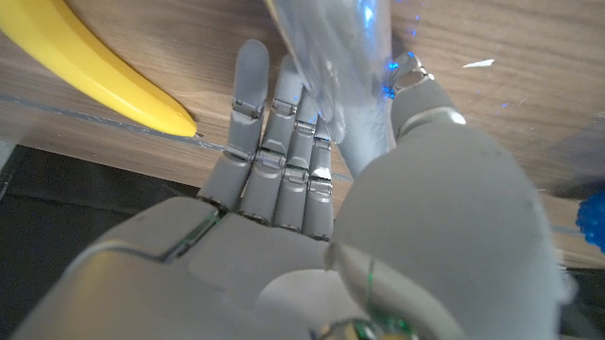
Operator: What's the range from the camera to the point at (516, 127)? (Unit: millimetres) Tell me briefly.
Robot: Seen from the camera, the point at (516, 127) lies at a depth of 129 millimetres.
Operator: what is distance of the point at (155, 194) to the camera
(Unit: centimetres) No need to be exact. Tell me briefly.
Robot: The z-distance from the camera to the point at (155, 194) is 50 centimetres.
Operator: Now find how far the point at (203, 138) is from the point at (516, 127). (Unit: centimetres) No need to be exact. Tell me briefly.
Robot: Taking depth into account, the point at (516, 127) and the point at (203, 138) are 27 centimetres apart.
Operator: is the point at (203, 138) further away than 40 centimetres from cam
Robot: No.
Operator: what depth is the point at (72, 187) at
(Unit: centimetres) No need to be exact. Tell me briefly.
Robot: Along the camera's viewing axis, the point at (72, 187) is 49 centimetres out.
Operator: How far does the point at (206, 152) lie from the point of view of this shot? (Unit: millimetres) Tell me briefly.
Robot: From the viewpoint of this photo, the point at (206, 152) is 270 millimetres away.
